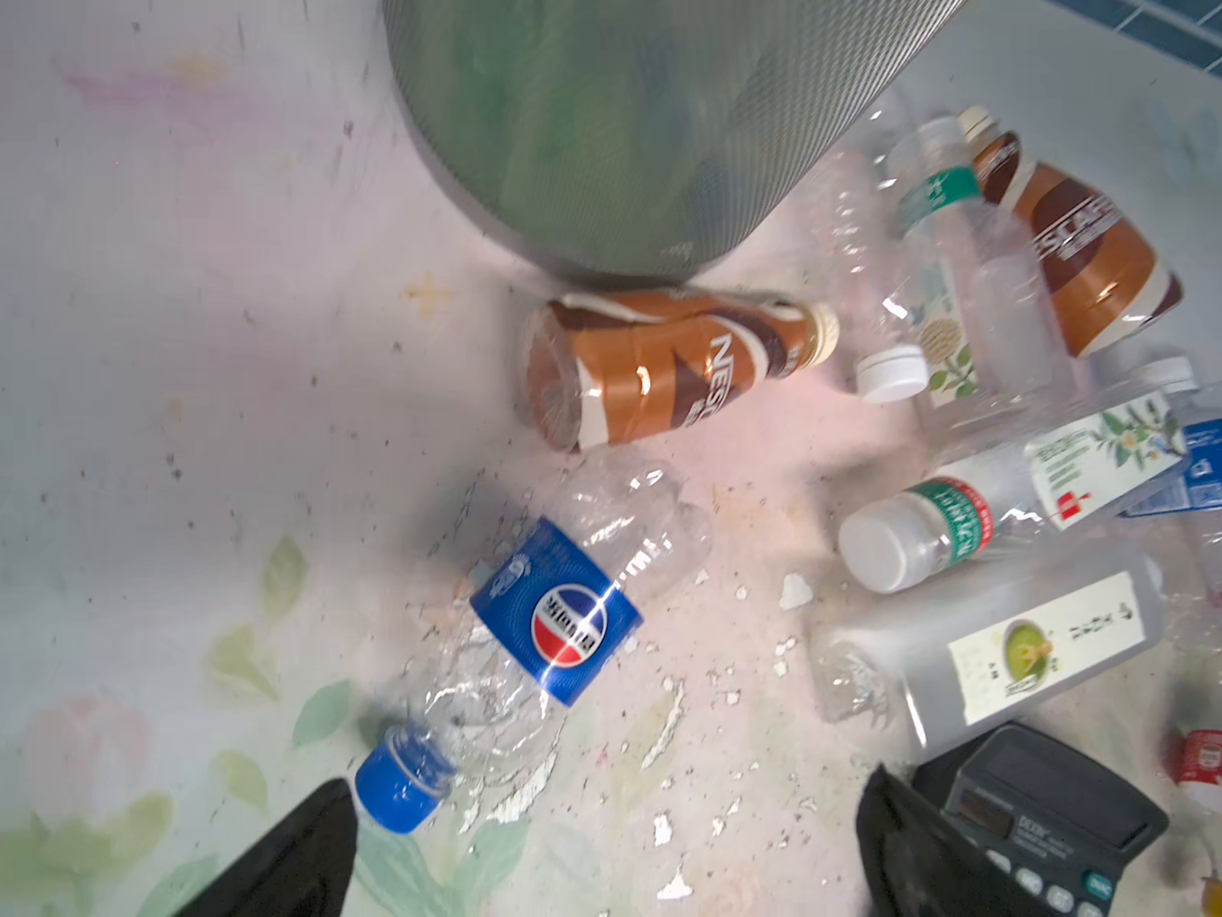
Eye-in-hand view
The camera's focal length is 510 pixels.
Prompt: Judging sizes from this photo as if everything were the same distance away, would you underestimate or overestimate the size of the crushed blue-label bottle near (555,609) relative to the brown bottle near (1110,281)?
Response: overestimate

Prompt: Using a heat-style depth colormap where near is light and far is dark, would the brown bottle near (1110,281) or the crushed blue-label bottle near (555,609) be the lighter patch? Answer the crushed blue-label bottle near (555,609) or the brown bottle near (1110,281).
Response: the crushed blue-label bottle

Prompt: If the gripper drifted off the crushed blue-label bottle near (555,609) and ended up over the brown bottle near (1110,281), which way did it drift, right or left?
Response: right

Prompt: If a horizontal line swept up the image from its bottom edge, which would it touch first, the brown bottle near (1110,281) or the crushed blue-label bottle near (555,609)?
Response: the crushed blue-label bottle

